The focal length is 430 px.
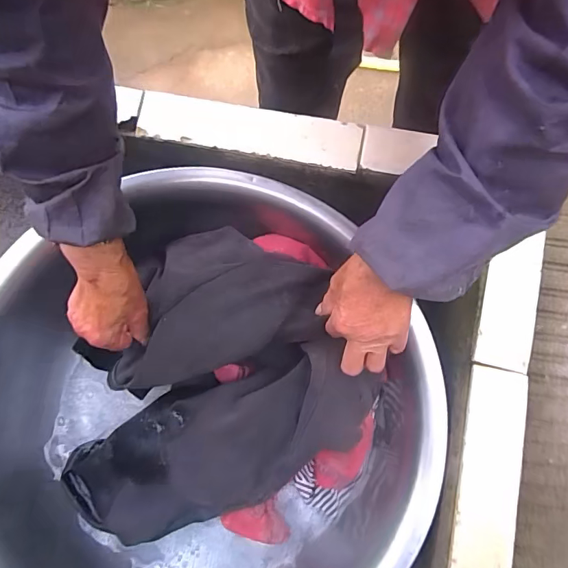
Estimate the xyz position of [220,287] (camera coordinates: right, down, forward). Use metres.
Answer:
(-0.065, 0.003, 0.440)

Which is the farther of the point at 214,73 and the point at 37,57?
the point at 214,73

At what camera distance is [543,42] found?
0.240 m

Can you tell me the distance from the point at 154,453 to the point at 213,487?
8.1 centimetres

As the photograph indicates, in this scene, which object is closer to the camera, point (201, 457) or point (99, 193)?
point (99, 193)

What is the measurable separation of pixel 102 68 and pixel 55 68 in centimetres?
3.2

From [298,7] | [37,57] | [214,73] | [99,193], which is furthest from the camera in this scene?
[214,73]

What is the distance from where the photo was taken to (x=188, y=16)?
1.297 metres

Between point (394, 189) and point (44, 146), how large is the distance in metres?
0.266

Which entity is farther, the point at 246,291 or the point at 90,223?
the point at 246,291

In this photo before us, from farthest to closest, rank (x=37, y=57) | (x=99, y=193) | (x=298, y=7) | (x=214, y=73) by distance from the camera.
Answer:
(x=214, y=73) > (x=298, y=7) > (x=99, y=193) > (x=37, y=57)

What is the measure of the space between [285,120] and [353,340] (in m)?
0.244

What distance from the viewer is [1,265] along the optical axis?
0.462 meters

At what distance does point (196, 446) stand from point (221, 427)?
40 millimetres

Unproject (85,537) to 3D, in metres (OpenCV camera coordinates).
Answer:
(-0.247, 0.316, 0.536)

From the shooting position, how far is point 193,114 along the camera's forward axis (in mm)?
459

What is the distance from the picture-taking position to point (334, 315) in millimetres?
398

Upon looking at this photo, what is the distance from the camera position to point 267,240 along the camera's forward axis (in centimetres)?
53.5

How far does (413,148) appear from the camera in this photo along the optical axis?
45.5 cm

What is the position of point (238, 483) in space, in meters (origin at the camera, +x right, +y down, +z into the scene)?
(-0.048, 0.210, 0.455)

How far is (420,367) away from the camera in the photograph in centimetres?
44.8

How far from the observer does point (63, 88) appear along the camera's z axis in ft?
0.945

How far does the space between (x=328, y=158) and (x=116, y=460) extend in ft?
1.414
